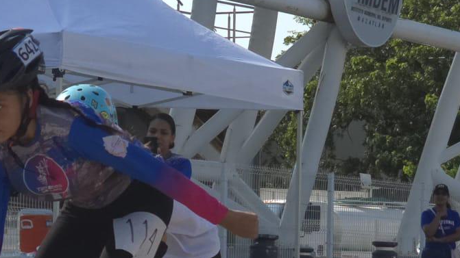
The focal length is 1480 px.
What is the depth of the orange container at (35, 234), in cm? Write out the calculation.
Opposite edges: (33, 209), (33, 253)
Physical span ~ 32.8 cm
Span in the image = 253 - 209 = 44 px
Distance from the camera = focal length * physical span / span in the image = 1480 * 32.8 / 44 = 1103.3 cm
